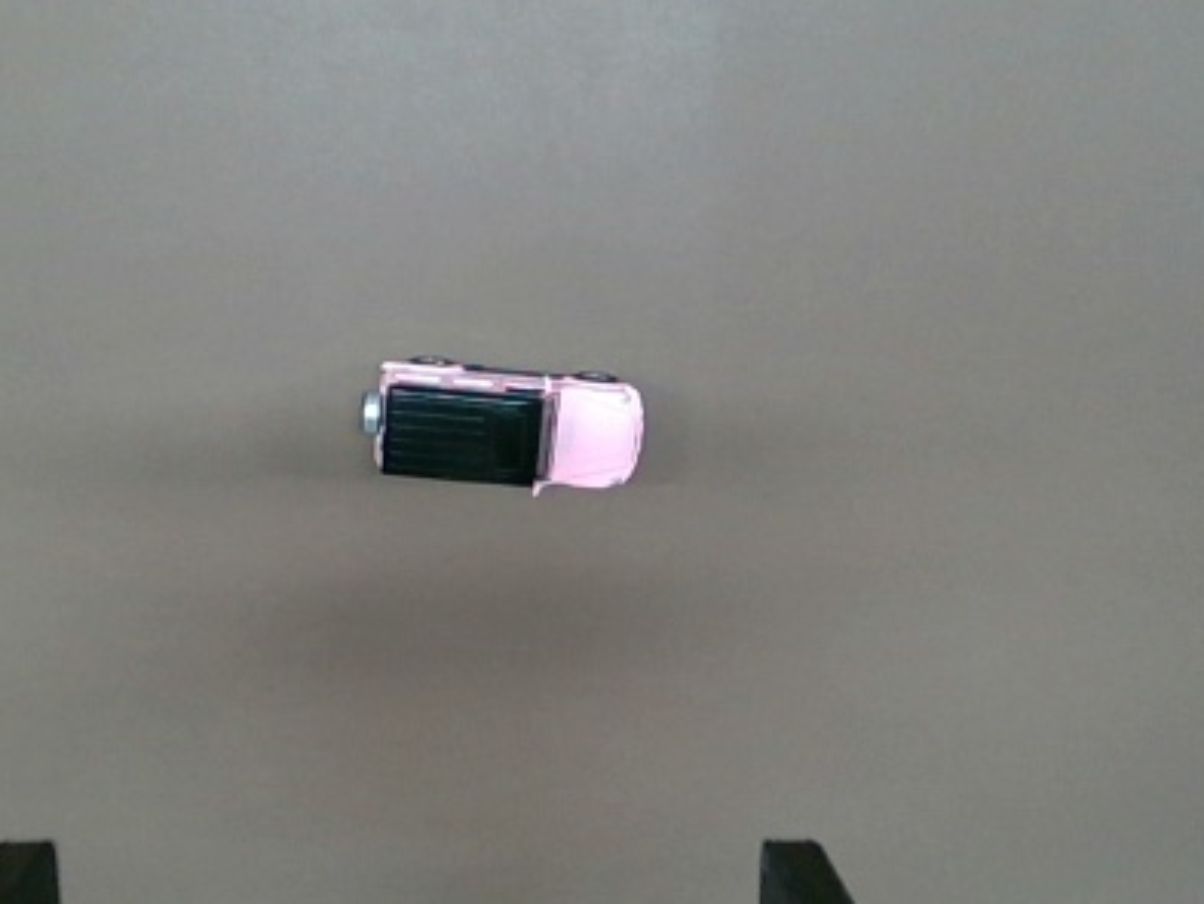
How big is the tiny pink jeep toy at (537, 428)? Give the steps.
True size ≈ 13.1 cm
Edge pixels: (361, 412), (642, 438)
Size in the image = √((642 - 361)² + (438 - 412)²) = 282 px
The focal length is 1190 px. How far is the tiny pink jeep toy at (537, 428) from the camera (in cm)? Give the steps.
Depth = focal length · true size / size in the image = 1190 · 13.1 / 282 = 55.3 cm
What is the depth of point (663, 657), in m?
0.607
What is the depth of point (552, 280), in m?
0.571
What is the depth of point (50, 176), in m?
0.561
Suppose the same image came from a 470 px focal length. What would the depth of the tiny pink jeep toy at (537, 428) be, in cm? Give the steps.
Depth = focal length · true size / size in the image = 470 · 13.1 / 282 = 21.8 cm
